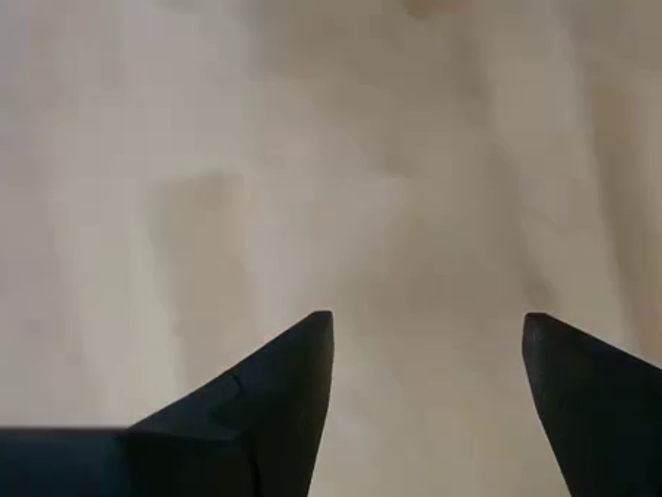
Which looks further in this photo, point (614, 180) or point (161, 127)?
point (161, 127)

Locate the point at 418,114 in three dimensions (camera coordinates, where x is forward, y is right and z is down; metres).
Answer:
(0.245, 0.046, -0.070)

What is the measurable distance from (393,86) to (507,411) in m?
0.18

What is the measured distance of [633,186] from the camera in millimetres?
228

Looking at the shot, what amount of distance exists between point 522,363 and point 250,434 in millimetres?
210

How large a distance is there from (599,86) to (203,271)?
0.23 m

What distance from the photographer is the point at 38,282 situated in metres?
0.27

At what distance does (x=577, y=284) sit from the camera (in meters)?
0.23

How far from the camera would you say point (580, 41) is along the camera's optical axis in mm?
233

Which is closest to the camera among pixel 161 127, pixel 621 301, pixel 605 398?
pixel 605 398

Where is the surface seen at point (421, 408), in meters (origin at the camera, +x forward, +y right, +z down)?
(0.243, 0.048, 0.084)

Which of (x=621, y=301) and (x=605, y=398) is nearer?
(x=605, y=398)

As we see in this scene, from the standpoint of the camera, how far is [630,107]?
0.23m

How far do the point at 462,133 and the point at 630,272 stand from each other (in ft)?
0.37

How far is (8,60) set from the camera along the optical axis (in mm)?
277

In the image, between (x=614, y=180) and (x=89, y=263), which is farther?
(x=89, y=263)

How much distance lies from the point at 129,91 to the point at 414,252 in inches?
6.88

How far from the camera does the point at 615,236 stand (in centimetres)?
23.0

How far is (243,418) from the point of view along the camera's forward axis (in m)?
0.06

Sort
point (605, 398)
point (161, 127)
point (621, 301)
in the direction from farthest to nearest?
1. point (161, 127)
2. point (621, 301)
3. point (605, 398)

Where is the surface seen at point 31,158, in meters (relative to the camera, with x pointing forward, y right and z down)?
(0.275, -0.160, -0.048)

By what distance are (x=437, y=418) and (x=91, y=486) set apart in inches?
9.02

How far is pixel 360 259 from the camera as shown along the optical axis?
0.816ft
